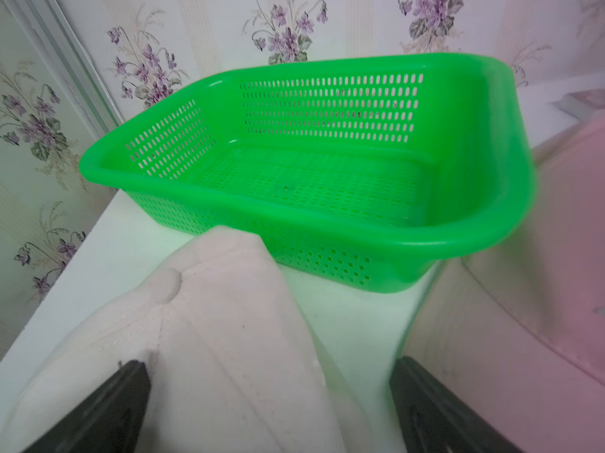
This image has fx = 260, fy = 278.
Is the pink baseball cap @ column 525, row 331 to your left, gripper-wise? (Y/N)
N
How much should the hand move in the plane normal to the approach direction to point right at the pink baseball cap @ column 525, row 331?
Shift 13.8 centimetres to the right and 2.3 centimetres down.
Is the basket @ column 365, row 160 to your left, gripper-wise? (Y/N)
N
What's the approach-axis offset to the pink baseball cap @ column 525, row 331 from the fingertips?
3.7 centimetres along the approach axis.
